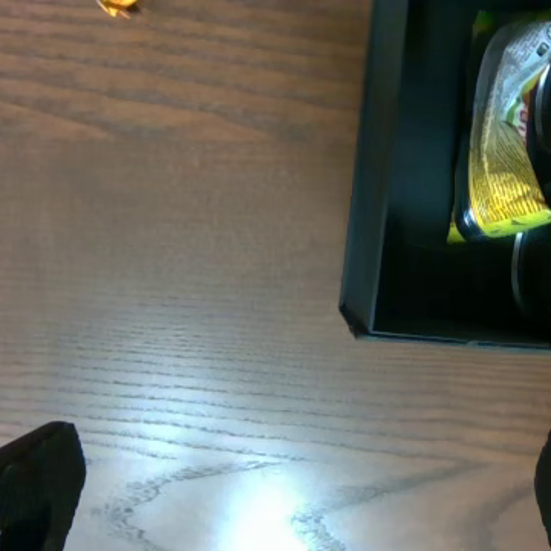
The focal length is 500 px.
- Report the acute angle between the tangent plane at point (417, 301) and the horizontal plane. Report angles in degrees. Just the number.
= 1
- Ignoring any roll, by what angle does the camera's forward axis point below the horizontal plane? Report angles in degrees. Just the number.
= 86
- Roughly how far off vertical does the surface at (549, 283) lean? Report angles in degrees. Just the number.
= 7
